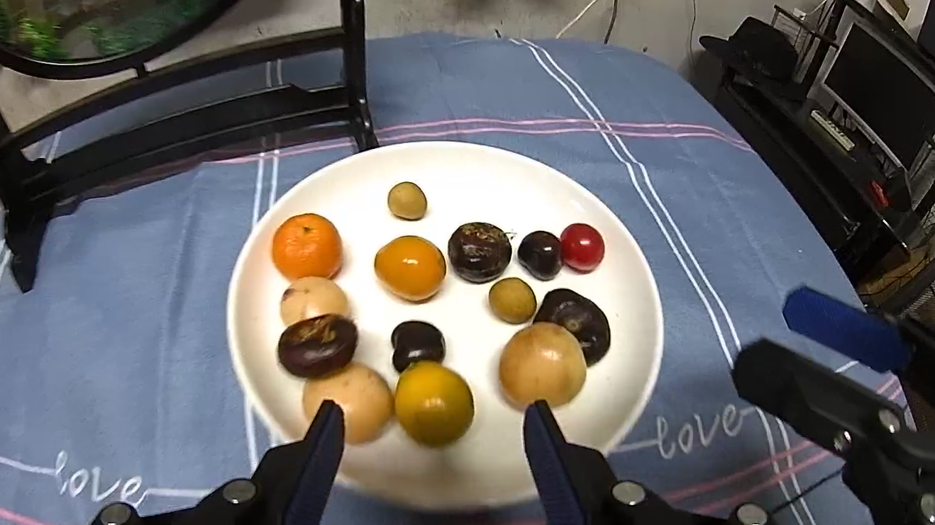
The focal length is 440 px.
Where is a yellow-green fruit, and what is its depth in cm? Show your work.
Pixel: (433, 405)
Opposite edges: (402, 373), (462, 433)
Size in pixels = √((462 - 402)² + (433 - 373)²) = 85 px
Real size ≈ 4.1 cm
Depth = focal length · real size / size in pixels = 440 · 4.1 / 85 = 21.2 cm
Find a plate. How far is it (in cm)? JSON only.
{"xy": [501, 188], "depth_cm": 31.3}
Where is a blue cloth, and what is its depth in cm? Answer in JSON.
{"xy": [83, 392], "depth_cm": 21.4}
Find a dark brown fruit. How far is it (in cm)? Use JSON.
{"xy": [316, 348], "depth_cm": 18.9}
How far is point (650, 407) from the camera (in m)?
0.233
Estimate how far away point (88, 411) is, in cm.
20.8
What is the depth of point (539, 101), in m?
0.388
